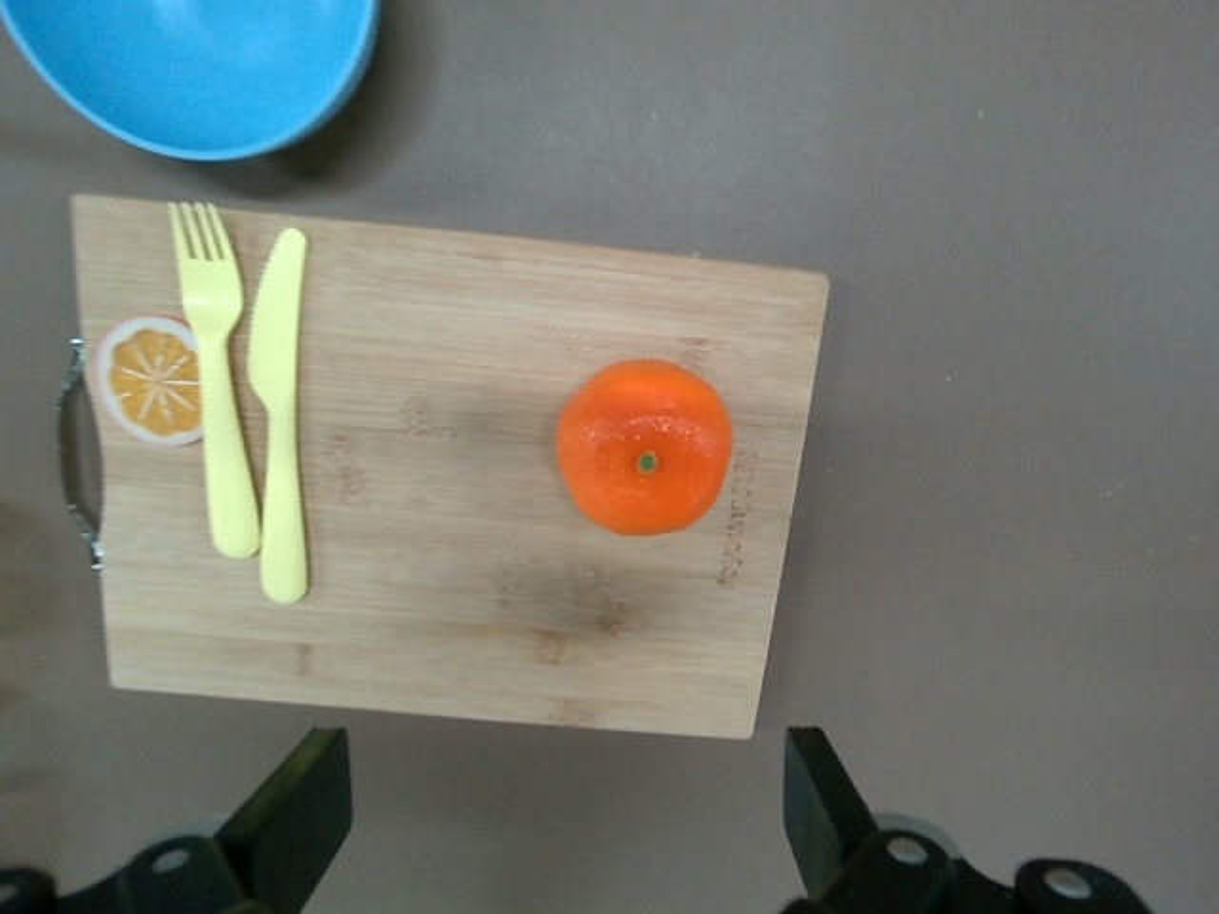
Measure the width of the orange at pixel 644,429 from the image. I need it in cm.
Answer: Roughly 7.0 cm
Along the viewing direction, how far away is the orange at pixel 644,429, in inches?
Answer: Roughly 11.3 in
